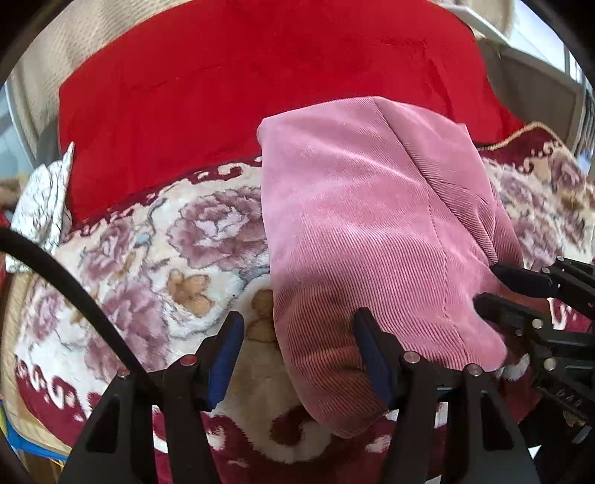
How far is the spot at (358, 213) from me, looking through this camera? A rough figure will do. ~14 cm.
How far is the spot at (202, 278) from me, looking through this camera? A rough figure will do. ~21 cm.
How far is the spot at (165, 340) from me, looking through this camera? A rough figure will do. ~16 cm.
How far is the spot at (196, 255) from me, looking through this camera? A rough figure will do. ~22 cm.
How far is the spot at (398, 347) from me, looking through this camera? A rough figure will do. ~8 cm.
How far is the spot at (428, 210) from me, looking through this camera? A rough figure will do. ~13 cm.
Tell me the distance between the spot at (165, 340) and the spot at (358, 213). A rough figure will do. ~18 cm.
